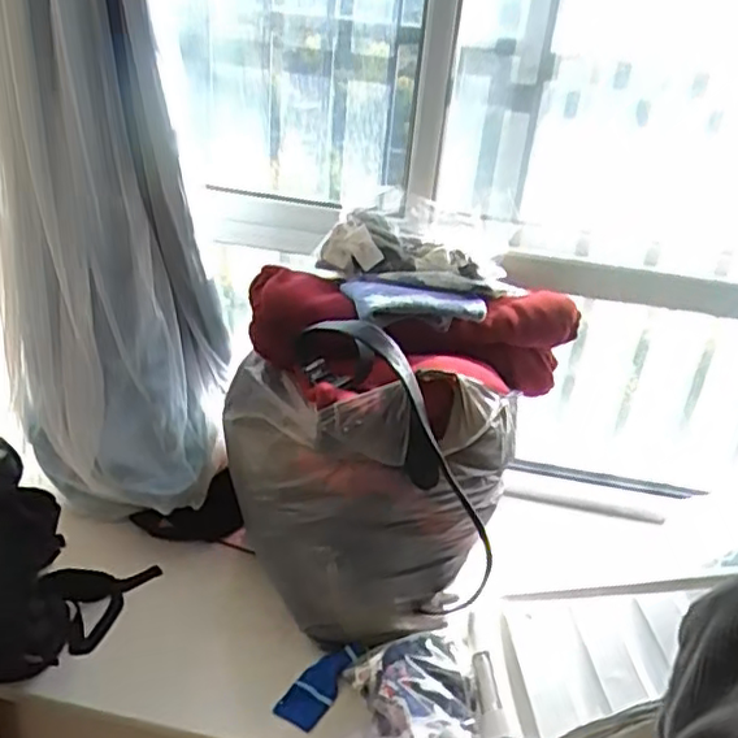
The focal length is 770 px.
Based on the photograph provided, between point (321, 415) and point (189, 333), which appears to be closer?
point (321, 415)

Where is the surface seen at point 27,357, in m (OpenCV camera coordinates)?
(-0.710, -0.023, 1.605)

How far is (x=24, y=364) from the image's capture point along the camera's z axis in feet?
5.224

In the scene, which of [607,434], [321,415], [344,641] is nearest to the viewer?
[321,415]

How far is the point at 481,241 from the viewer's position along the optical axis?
137.6cm

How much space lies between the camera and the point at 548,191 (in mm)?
1381

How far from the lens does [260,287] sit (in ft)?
4.159

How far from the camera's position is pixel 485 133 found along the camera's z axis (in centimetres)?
144.2

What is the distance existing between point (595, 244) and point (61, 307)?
1035 millimetres

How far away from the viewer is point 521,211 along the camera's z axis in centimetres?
141.2

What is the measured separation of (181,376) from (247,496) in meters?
0.291

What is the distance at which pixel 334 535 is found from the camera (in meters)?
1.194

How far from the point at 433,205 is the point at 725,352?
24.89 inches

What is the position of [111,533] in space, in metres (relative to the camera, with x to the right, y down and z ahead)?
(-0.502, 0.320, 1.501)

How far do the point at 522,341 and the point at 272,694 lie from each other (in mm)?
701

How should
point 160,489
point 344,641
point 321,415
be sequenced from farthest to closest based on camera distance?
1. point 160,489
2. point 344,641
3. point 321,415

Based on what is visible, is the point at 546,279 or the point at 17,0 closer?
the point at 546,279

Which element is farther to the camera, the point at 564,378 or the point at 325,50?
the point at 564,378

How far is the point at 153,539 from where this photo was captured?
4.963ft

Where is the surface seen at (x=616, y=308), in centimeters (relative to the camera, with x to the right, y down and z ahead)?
(47.7, -11.6, 148.4)

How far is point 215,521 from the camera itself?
5.029 feet

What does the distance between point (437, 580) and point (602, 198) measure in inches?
28.22

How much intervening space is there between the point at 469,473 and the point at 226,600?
54.0 cm
